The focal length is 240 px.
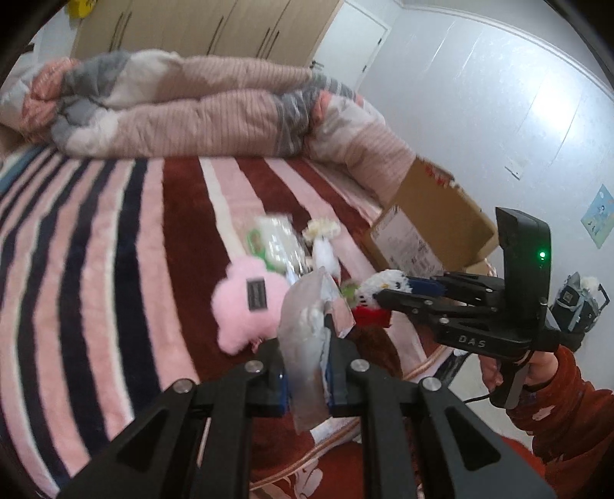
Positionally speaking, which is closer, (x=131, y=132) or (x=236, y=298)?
(x=236, y=298)

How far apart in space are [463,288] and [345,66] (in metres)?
3.145

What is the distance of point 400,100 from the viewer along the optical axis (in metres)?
2.036

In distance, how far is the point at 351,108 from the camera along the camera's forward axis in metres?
0.494

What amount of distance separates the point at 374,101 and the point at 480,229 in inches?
114.36

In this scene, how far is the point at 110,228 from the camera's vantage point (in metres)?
0.218

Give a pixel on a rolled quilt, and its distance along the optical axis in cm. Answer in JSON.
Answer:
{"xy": [192, 111], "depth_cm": 38.4}

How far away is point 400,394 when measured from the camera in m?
0.067

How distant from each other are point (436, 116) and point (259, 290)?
2486 millimetres

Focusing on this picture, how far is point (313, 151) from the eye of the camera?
584 millimetres

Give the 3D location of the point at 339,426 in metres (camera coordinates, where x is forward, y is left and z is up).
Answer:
(0.190, -0.033, -0.166)

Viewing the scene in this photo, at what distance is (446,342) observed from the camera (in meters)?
0.139

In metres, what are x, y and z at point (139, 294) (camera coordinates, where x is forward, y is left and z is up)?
(0.187, 0.164, -0.034)

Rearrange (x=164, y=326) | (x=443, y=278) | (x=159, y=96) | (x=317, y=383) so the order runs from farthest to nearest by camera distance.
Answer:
(x=159, y=96)
(x=443, y=278)
(x=164, y=326)
(x=317, y=383)

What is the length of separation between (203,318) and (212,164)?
1.093ft

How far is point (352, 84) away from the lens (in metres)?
2.417

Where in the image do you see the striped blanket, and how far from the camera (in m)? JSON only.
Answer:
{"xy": [115, 269], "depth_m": 0.191}

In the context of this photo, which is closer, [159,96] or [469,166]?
[159,96]

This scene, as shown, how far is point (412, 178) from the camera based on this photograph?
0.292 metres

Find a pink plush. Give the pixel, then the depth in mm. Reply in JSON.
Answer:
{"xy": [246, 303], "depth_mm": 192}
